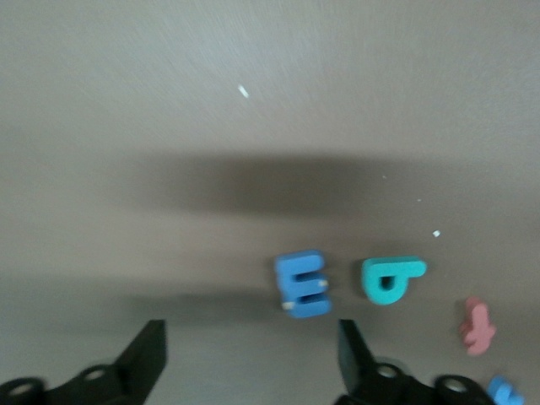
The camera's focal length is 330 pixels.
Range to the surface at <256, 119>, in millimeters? Approximately 157 millimeters.
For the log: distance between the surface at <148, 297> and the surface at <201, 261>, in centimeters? 3.7 centimeters or so.
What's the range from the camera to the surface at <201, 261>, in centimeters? Around 17.6 centimeters.
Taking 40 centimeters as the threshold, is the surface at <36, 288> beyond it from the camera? no
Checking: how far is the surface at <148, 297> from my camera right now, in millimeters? Looks like 181 millimeters.
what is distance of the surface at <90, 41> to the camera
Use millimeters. The surface at <90, 41> sits about 146 millimeters away.
